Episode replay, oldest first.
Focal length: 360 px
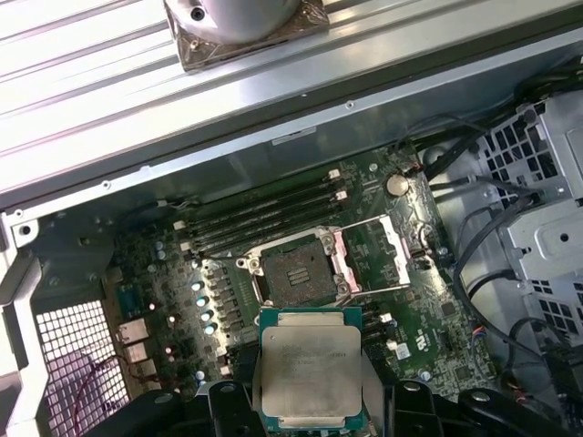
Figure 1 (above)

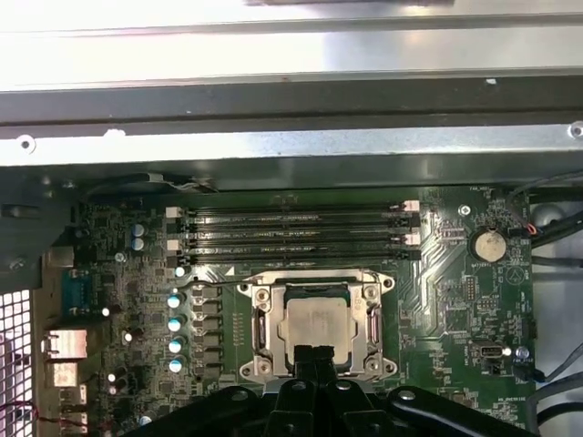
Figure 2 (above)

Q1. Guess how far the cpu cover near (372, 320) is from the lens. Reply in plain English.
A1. Measured from the camera, the cpu cover near (372, 320) is 230 mm away.

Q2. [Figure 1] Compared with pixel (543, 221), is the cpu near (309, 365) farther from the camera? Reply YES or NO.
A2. NO.

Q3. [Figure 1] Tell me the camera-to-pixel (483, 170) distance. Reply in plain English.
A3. In camera coordinates, pixel (483, 170) has a depth of 352 mm.

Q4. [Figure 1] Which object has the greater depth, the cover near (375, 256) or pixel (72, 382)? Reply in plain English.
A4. Between the cover near (375, 256) and pixel (72, 382), the one lying at greater depth is the cover near (375, 256).

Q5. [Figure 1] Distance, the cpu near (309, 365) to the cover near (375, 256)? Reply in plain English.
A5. Between the cpu near (309, 365) and the cover near (375, 256), the distance is 195 mm.

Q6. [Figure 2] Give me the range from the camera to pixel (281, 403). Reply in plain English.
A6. The depth of pixel (281, 403) is 102 mm.

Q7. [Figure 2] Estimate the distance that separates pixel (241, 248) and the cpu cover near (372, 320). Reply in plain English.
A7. Measured in 3D, the distance from pixel (241, 248) to the cpu cover near (372, 320) is 96 mm.

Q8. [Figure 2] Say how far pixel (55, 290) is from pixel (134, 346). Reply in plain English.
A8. Measured point to point, pixel (55, 290) and pixel (134, 346) are 60 mm apart.

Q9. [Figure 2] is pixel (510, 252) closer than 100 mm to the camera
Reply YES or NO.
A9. NO.

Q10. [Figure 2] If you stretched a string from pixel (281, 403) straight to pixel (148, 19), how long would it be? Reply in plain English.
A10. The straight-line distance between pixel (281, 403) and pixel (148, 19) is 278 mm.

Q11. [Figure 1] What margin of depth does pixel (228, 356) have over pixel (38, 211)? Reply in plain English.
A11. The distance from the camera to pixel (228, 356) exceeds that to pixel (38, 211) by 127 mm.

